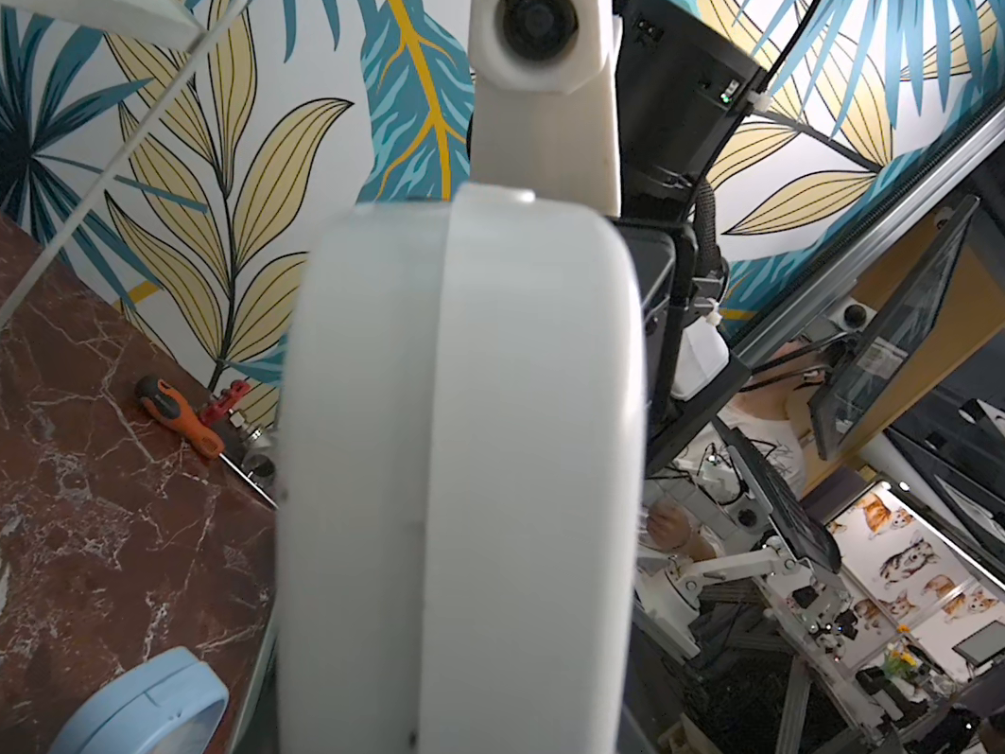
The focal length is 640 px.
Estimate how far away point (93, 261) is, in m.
0.745
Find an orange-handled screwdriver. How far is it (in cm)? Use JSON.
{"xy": [159, 398], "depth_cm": 61.7}
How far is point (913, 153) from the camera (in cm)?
73.4
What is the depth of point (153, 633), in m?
0.462
